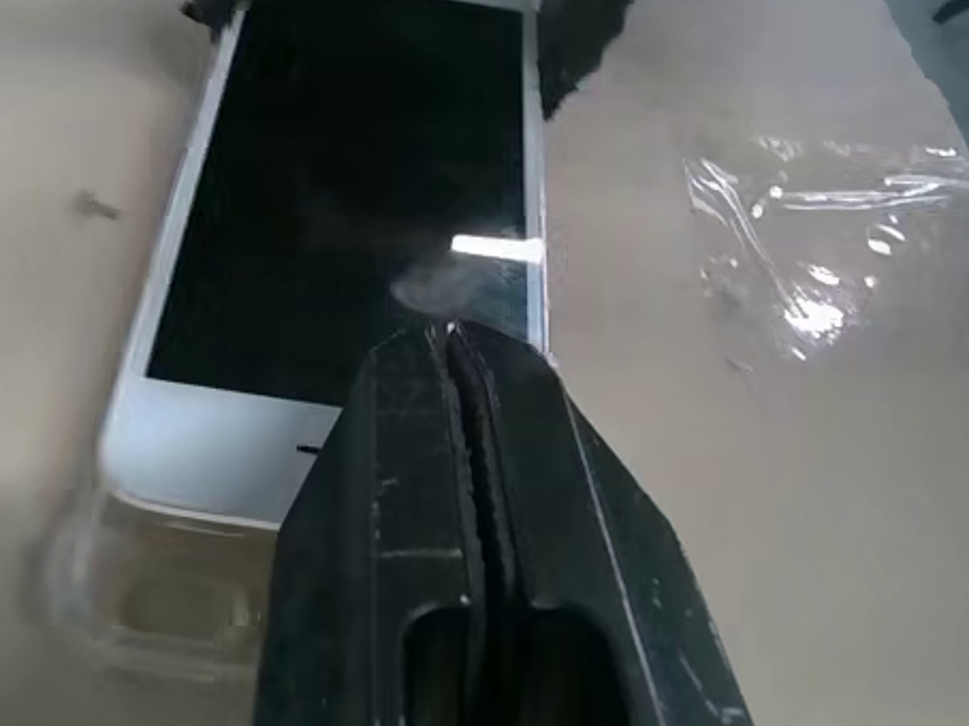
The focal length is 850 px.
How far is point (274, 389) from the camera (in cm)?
10.5
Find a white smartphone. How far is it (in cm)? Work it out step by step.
Location: (357, 199)
Edges: (174, 190), (543, 299)
Span in pixels = √((543 − 174)² + (299 − 190)²) = 385 px
True span ≈ 5.4 cm
Distance from the camera = focal length × true span / span in pixels = 850 × 5.4 / 385 = 11.9 cm
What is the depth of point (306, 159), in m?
0.12
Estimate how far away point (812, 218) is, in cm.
15.0
